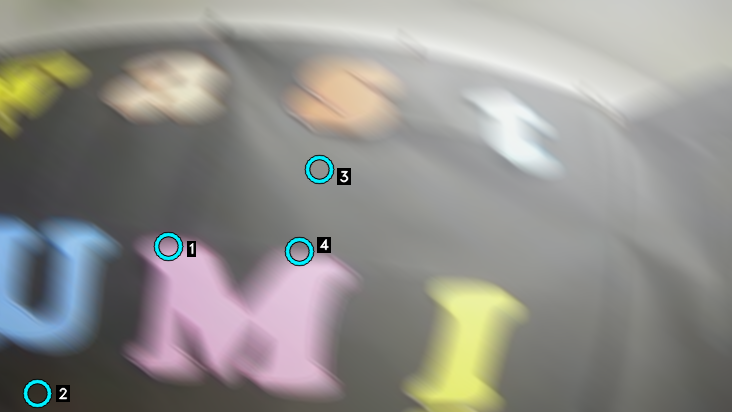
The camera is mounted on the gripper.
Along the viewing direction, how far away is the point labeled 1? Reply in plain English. Seen from the camera, the point labeled 1 lies at a depth of 627 mm.
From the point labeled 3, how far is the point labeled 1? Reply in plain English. Between the point labeled 3 and the point labeled 1, the distance is 321 mm.
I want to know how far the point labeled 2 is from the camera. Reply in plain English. The point labeled 2 is at a depth of 484 mm.
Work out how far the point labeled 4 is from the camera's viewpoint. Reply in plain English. Along the camera's viewing axis, the point labeled 4 is 666 mm out.
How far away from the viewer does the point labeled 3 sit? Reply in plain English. Along the camera's viewing axis, the point labeled 3 is 716 mm out.
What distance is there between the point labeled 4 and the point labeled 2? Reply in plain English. The point labeled 2 lies at a distance from the point labeled 4 of about 709 mm.
